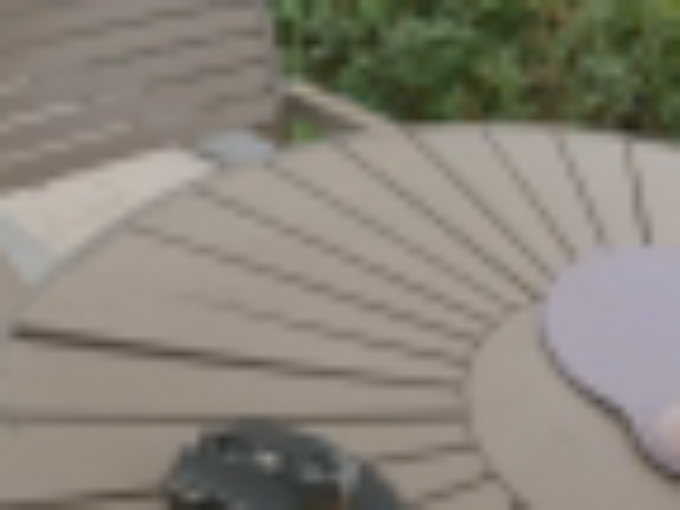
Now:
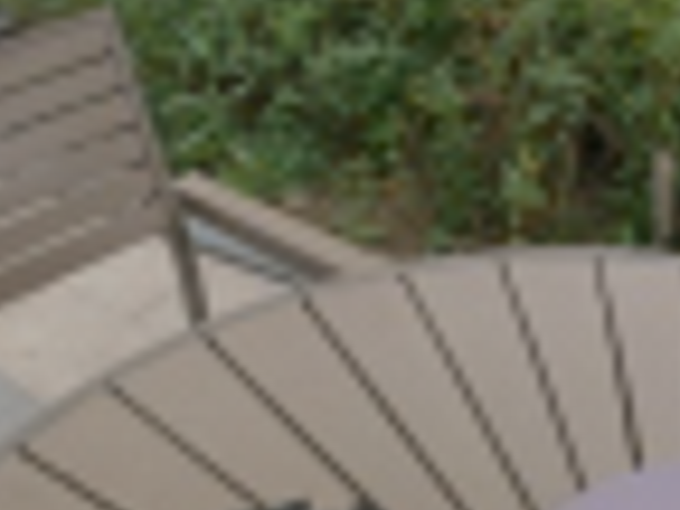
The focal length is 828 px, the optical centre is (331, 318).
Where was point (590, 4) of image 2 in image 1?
[646, 11]
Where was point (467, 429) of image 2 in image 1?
[527, 210]
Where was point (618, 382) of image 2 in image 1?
[636, 204]
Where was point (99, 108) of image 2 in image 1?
[230, 12]
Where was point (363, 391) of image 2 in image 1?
[453, 184]
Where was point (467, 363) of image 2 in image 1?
[528, 180]
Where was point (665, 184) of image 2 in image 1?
out of view
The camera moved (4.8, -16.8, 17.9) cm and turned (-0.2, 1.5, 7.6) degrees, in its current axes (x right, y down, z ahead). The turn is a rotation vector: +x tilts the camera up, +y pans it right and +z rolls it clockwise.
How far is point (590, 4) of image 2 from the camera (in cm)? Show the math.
Match in image 1: (646, 11)
Lens distortion: too large to triangulate
Estimated depth ≈ 171.3 cm
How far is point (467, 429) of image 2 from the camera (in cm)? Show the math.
Match in image 1: (527, 210)
Lens distortion: small
Corrected for the turn = (527, 210) rotated by (0.2, -1.5, -7.6) degrees = (488, 184)
Shift in y = 184 - 429 = -245 px
Pixels from centre = 184 - 318 = -134 px
Depth = (focal length * move down - pixels from centre * move ahead) / shift = (828 * (-16.8) - (-134) * 17.9) / (-245) = (-13910.4 - (-2398.6)) / (-245) = -11511.8 / (-245) = 47.0 cm
